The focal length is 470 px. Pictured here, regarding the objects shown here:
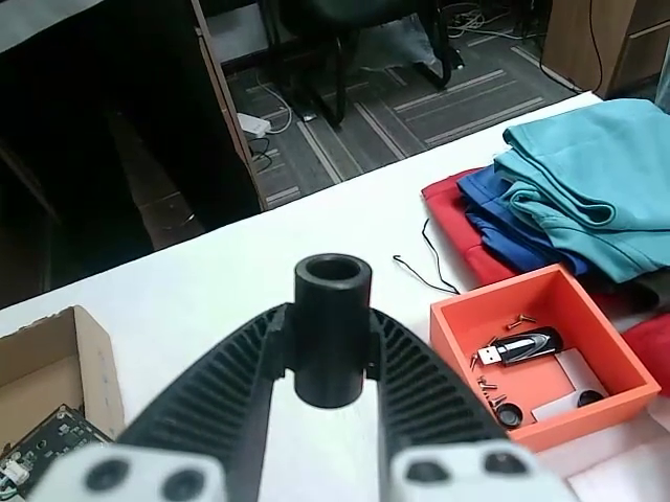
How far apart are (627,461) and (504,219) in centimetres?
19.1

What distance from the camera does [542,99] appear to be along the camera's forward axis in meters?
1.858

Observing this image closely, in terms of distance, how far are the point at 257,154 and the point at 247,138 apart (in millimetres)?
115

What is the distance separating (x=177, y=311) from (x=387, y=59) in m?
2.000

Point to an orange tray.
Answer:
[565, 413]

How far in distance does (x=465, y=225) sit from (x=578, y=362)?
147 millimetres

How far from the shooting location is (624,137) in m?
0.410

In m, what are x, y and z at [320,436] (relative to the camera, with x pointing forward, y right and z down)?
(0.334, -0.017, 0.131)

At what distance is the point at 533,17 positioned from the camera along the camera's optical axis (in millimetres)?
2251

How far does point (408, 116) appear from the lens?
1877mm

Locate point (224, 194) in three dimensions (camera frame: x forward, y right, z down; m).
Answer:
(1.088, -0.277, -0.132)

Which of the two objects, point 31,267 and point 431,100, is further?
point 431,100

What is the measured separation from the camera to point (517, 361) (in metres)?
0.340

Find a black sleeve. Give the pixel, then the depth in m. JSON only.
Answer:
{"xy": [332, 313], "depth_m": 0.120}

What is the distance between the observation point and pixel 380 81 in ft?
6.780

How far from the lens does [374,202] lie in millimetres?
478

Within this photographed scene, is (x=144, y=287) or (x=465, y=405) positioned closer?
(x=465, y=405)

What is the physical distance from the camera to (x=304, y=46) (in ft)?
6.966

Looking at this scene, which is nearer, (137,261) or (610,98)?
(137,261)
